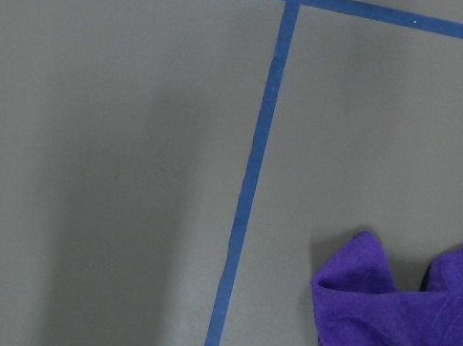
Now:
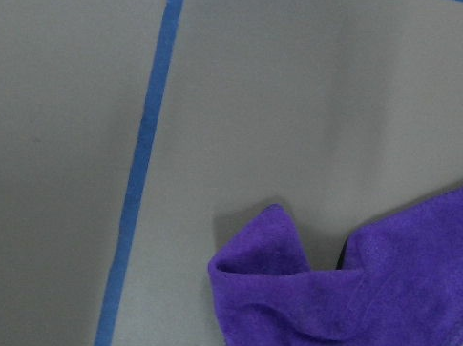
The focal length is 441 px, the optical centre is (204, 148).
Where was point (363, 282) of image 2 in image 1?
[446, 303]
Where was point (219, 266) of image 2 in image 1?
[320, 283]
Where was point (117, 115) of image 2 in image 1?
[230, 150]
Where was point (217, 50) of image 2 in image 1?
[316, 95]
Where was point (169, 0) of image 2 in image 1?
[276, 53]
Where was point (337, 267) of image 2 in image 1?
[421, 289]
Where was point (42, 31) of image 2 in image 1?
[170, 80]
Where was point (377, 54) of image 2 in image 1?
[459, 101]
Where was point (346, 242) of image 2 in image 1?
[429, 267]
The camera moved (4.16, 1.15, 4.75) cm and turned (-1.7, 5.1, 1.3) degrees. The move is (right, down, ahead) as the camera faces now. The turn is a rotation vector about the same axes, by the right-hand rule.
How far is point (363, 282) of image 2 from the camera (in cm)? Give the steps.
Same point in image 1: (446, 303)
Lens distortion: small
Without the rotation = (446, 303) rotated by (1.7, -5.1, -1.3) degrees = (398, 277)
Disparity in x = 398 - 363 = 35 px
Pixels from centre = 398 - 204 = 194 px
Depth = (focal length * move right - pixels from centre * move ahead) / disparity = (441 * 4.16 - 194 * 4.75) / 35 = (1834.56 - 921.5) / 35 = 913.06 / 35 = 26.1 cm
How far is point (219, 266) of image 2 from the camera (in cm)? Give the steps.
Same point in image 1: (320, 283)
Lens distortion: small
Without the rotation = (320, 283) rotated by (1.7, -5.1, -1.3) degrees = (281, 264)
Disparity in x = 281 - 219 = 62 px
Pixels from centre = 281 - 204 = 77 px
Depth = (focal length * move right - pixels from centre * move ahead) / disparity = (441 * 4.16 - 77 * 4.75) / 62 = (1834.56 - 365.75) / 62 = 1468.81 / 62 = 23.7 cm
